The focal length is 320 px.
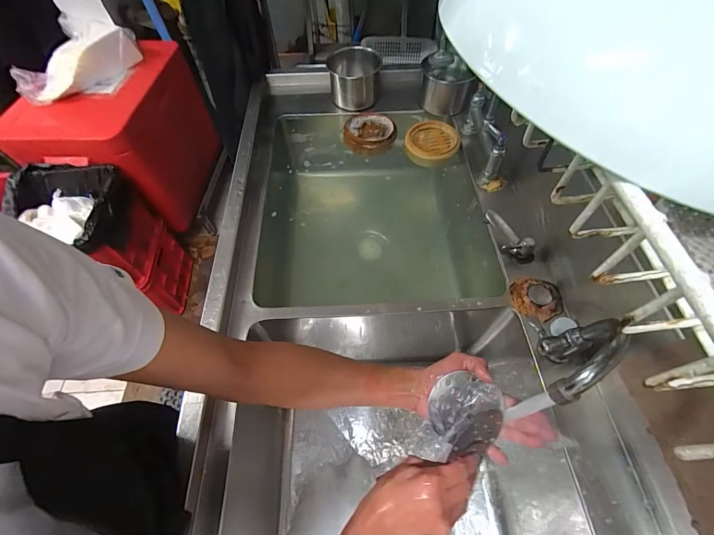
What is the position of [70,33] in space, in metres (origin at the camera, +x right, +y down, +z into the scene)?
(-1.339, -1.095, 1.504)

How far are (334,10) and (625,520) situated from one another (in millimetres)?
1998

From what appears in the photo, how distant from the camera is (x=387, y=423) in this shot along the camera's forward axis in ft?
2.78

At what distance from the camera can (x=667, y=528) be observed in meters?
0.45

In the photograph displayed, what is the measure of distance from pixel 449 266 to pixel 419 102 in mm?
536

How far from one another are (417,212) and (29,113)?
1521 mm

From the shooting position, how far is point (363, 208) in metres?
1.14

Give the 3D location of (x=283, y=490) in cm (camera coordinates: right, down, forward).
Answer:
(-17.4, 52.9, 76.3)

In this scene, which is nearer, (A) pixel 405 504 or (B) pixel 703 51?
(B) pixel 703 51

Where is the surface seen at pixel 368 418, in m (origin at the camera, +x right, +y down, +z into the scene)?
(0.031, 0.403, 0.858)

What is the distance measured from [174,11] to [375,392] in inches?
77.89

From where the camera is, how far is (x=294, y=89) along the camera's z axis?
1.06m

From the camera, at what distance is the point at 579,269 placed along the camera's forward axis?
0.61m

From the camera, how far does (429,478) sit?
0.35 meters

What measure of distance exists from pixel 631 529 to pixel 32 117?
2.02m

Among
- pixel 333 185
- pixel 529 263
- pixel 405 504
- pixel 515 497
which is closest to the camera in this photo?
pixel 405 504

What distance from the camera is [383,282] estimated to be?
130.5 centimetres

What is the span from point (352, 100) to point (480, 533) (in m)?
1.17

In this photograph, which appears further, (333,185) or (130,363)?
(333,185)

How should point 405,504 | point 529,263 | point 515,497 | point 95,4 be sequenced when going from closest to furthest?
point 405,504 < point 529,263 < point 515,497 < point 95,4

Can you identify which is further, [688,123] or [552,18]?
[688,123]

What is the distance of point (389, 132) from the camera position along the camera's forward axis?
0.92 m

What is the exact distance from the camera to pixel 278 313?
0.61 m
